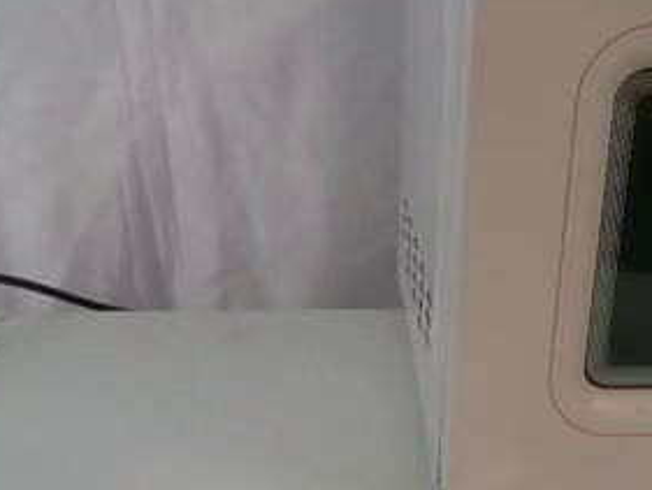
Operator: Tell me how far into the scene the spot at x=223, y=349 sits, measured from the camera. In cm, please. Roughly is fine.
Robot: approximately 58 cm
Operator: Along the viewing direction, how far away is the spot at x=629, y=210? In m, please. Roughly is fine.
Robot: approximately 0.33 m
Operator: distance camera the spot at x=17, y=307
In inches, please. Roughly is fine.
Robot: approximately 26 in
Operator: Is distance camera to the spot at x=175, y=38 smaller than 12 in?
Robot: nope
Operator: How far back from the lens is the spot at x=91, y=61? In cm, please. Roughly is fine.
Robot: approximately 65 cm
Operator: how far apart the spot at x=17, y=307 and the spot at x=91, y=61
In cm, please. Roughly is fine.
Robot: approximately 18 cm
